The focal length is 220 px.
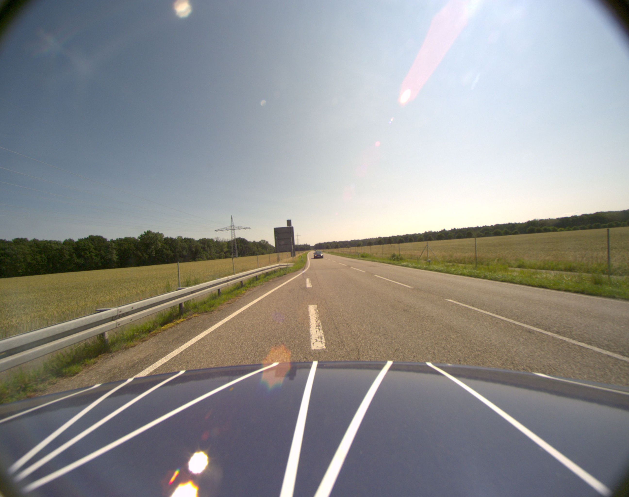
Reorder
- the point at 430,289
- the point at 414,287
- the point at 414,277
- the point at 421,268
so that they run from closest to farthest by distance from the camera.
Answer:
1. the point at 430,289
2. the point at 414,287
3. the point at 414,277
4. the point at 421,268

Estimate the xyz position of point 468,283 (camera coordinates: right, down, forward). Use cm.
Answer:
(744, 156, 1076)

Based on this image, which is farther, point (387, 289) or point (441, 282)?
point (441, 282)

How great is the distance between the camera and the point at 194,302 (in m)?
5.51

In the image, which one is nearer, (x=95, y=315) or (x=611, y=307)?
(x=611, y=307)

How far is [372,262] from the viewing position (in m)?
26.7

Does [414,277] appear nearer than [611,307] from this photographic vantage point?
No

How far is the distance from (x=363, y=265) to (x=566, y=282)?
15.8m

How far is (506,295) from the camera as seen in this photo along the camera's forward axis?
7965 millimetres

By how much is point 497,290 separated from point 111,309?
58.6 ft

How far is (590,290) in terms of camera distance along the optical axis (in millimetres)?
7782

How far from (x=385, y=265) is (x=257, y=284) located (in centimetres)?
1451

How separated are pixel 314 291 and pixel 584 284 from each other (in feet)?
33.5

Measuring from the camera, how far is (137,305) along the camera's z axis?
13.0m

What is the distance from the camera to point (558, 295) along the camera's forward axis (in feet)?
23.6

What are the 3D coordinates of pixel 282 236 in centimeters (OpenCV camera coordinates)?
(-442, -191, 2967)

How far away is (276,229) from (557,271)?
25924 mm

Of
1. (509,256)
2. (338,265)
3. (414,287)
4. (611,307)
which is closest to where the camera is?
(611,307)

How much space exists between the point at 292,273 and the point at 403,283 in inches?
320

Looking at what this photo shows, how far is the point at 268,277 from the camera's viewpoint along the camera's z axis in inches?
523

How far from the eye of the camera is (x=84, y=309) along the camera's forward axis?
407 inches

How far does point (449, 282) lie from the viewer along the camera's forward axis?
1103cm

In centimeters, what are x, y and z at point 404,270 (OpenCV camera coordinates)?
(706, 156, 1754)
